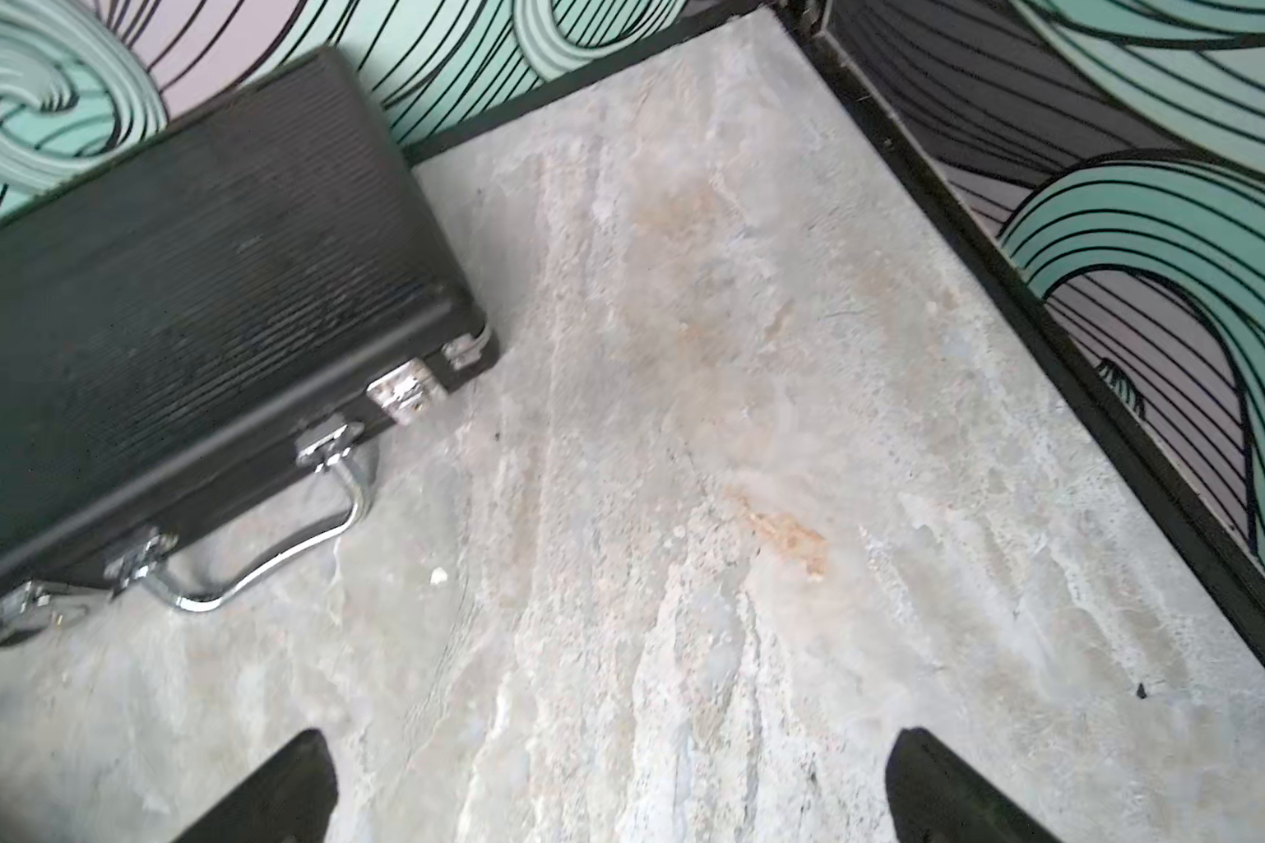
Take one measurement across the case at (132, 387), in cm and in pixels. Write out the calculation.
Physical span: about 23.8 cm
Edge pixels: (32, 204), (243, 589)
Span in pixels = sqrt((243 - 32)^2 + (589 - 204)^2) = 439 px
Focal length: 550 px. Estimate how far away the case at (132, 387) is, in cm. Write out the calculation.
Depth = focal length * physical span / span in pixels = 550 * 23.8 / 439 = 29.8 cm
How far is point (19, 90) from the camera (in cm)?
30.5
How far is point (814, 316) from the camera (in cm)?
30.7
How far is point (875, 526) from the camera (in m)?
0.269
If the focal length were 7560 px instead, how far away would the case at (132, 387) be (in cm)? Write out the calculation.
Depth = focal length * physical span / span in pixels = 7560 * 23.8 / 439 = 409.9 cm
